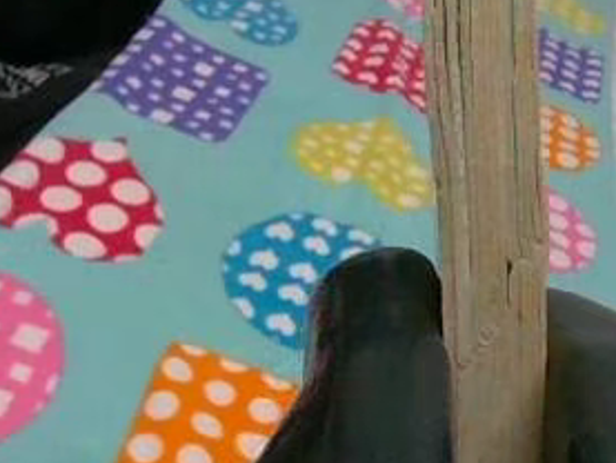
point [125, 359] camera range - 53.8 cm
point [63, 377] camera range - 51.7 cm
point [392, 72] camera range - 88.4 cm
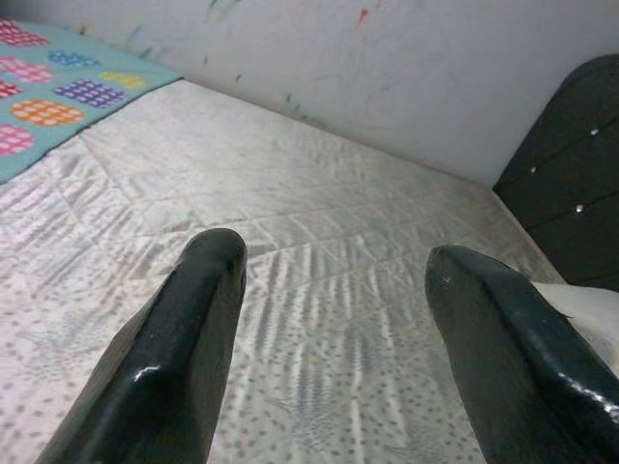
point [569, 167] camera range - 115.2 cm
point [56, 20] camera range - 127.1 cm
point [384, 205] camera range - 104.7 cm
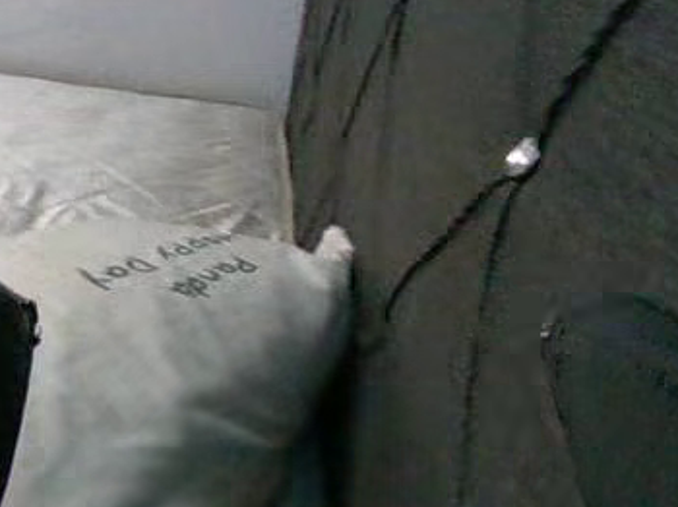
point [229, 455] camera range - 46.3 cm
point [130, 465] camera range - 39.8 cm
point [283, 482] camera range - 57.4 cm
